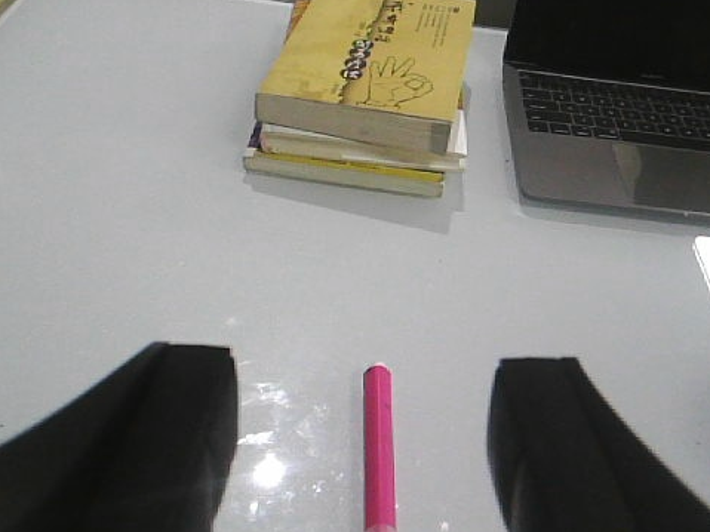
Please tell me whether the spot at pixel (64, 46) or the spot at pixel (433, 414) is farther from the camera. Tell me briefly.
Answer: The spot at pixel (64, 46), I'd say.
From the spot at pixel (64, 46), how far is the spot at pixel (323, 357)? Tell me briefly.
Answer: About 41.3 centimeters, straight-line.
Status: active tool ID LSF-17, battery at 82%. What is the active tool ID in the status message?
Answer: LSF-17
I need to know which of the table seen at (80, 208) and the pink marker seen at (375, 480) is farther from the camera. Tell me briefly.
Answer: My answer is the table.
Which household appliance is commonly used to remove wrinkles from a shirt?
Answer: An iron
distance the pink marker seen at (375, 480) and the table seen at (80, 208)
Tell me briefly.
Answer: 28.5 centimeters
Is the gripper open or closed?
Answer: The gripper is open, with a gap between its two dark fingers.
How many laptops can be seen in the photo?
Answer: One
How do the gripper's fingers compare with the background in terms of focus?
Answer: The fingers look blurry, while the things farther away are sharper.
